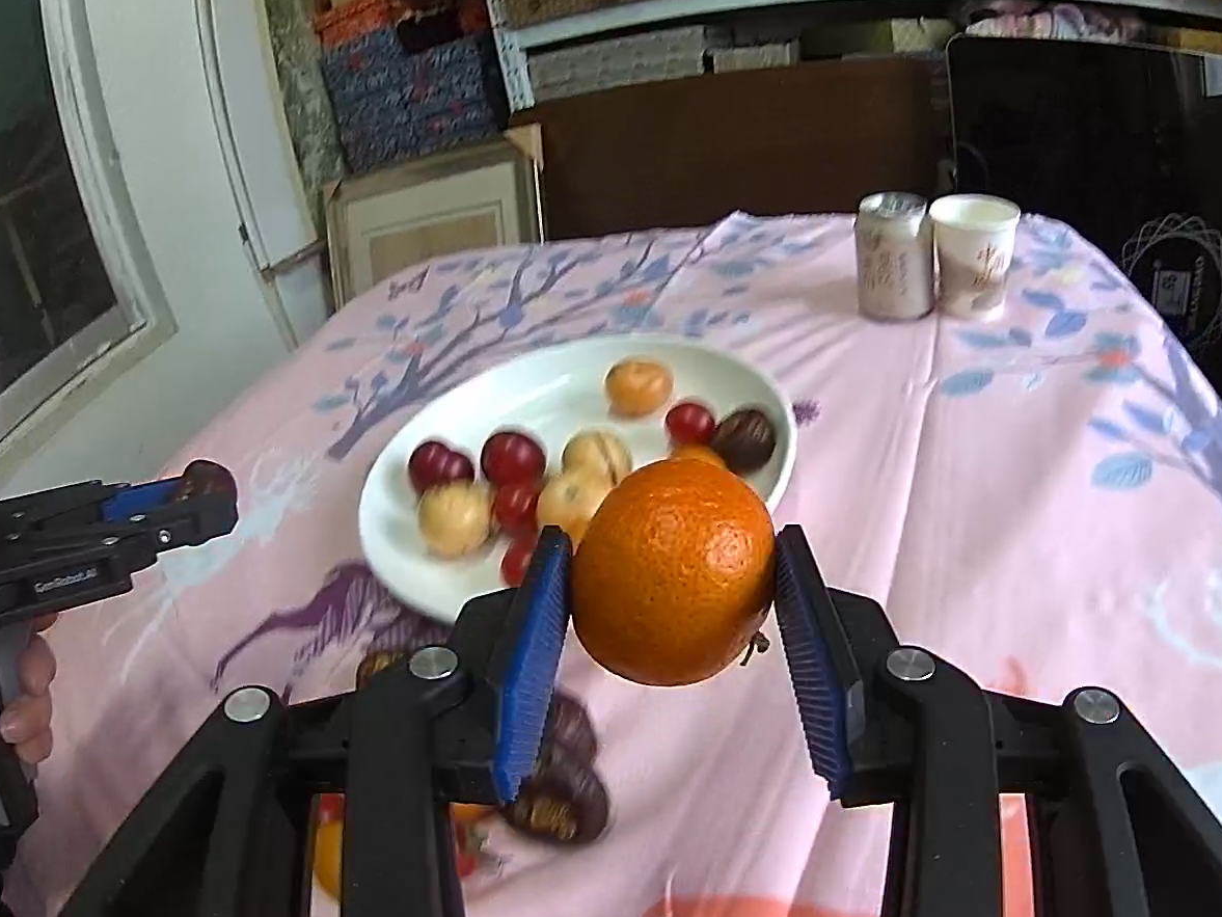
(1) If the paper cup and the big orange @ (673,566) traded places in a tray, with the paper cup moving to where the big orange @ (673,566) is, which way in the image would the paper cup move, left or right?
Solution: left
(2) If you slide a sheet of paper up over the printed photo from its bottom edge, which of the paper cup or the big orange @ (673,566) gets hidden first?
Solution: the big orange
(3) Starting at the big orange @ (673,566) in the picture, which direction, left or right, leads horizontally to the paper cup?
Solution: right
